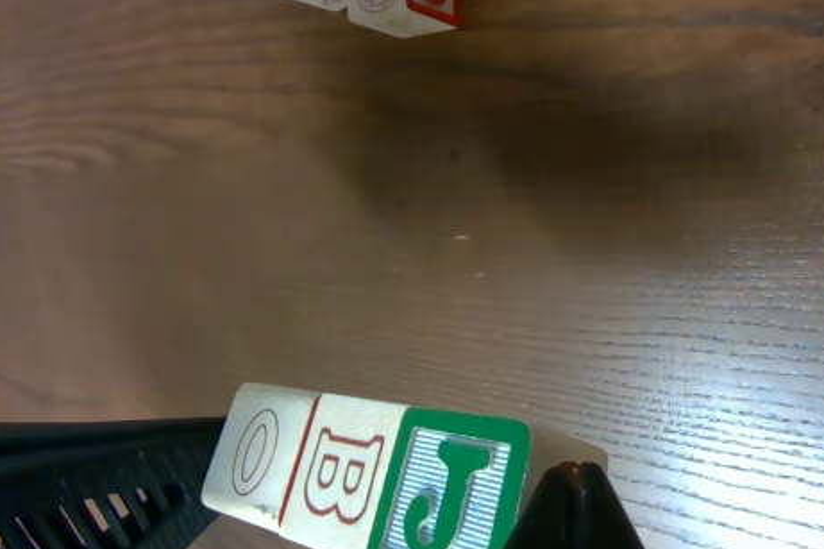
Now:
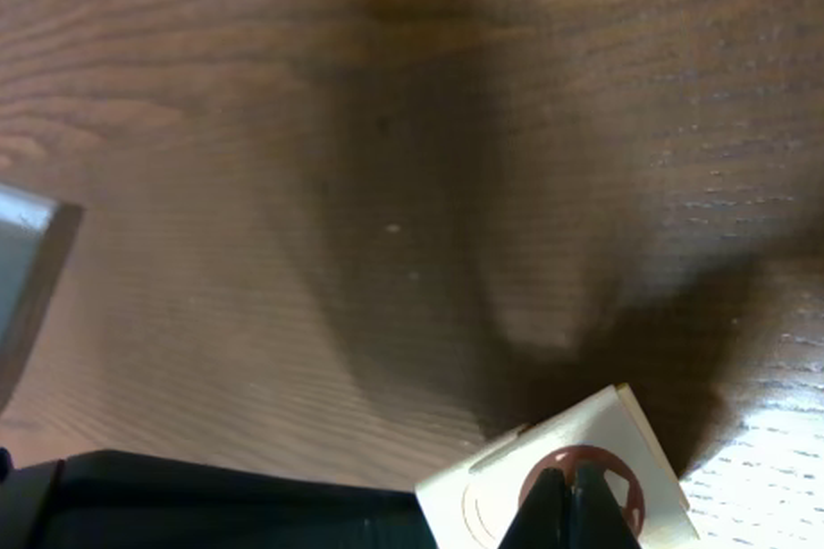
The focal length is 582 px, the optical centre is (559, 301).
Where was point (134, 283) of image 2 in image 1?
[211, 276]
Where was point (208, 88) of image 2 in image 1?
[289, 113]
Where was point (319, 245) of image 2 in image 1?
[395, 248]
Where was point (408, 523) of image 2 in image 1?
moved
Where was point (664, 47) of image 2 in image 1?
[684, 113]
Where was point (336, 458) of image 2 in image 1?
hidden
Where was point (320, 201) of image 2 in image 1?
[397, 212]
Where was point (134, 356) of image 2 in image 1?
[210, 339]
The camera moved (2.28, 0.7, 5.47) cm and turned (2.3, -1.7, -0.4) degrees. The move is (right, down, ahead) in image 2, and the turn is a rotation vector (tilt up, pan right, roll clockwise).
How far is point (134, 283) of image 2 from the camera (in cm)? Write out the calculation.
Same point in image 1: (211, 276)
Lens distortion: small
Corrected for the turn = (211, 276) rotated by (-2.3, 1.7, 0.4) degrees = (234, 297)
Shift in x = 234 - 134 = 100 px
Pixels from centre = 234 - 559 = -325 px
Depth = (focal length * move right - pixels from centre * move ahead) / shift = (582 * 2.28 - (-325) * 5.47) / 100 = (1326.96 - (-1777.75)) / 100 = 3104.71 / 100 = 31.0 cm
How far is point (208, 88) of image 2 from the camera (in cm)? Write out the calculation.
Same point in image 1: (289, 113)
Lens distortion: small
Corrected for the turn = (289, 113) rotated by (-2.3, 1.7, 0.4) degrees = (314, 139)
Shift in x = 314 - 208 = 106 px
Pixels from centre = 314 - 559 = -245 px
Depth = (focal length * move right - pixels from centre * move ahead) / shift = (582 * 2.28 - (-245) * 5.47) / 106 = (1326.96 - (-1340.15)) / 106 = 2667.11 / 106 = 25.2 cm
